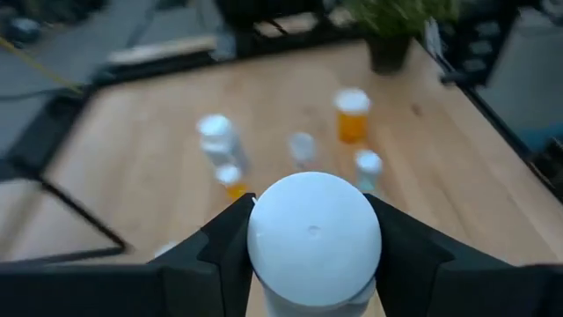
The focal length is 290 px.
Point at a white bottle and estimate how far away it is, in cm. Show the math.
Position in the image: (220, 142)
Opposite edges: (205, 152), (238, 139)
Span in pixels = √((238 − 205)² + (152 − 139)²) = 35 px
Real span ≈ 4.8 cm
Depth = focal length × real span / span in pixels = 290 × 4.8 / 35 = 39.8 cm
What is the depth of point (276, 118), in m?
0.49
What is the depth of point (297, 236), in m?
0.08
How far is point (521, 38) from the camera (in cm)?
198.2
